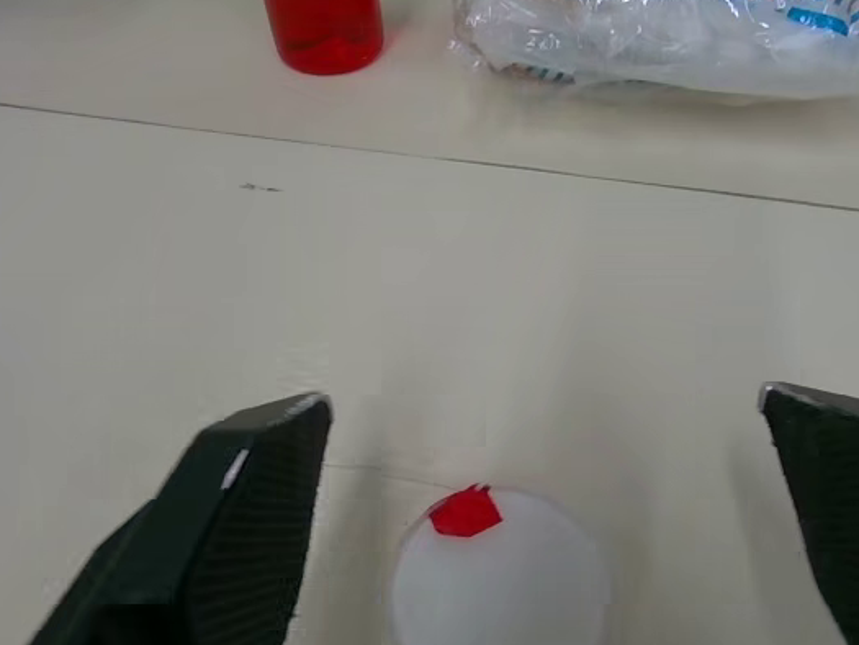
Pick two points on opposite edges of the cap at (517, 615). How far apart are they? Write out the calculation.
Real size ≈ 3.7 cm
Endpoints: (390, 583), (604, 637)
Size in pixels = √((604 − 390)² + (637 − 583)²) = 221 px
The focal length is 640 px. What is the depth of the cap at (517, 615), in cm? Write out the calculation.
Depth = focal length × real size ÷ size in pixels = 640 × 3.7 ÷ 221 = 10.7 cm
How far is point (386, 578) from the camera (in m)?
0.113
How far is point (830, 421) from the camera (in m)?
0.082
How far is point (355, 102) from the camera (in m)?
0.206
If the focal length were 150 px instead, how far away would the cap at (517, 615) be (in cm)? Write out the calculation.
Depth = focal length × real size ÷ size in pixels = 150 × 3.7 ÷ 221 = 2.5 cm
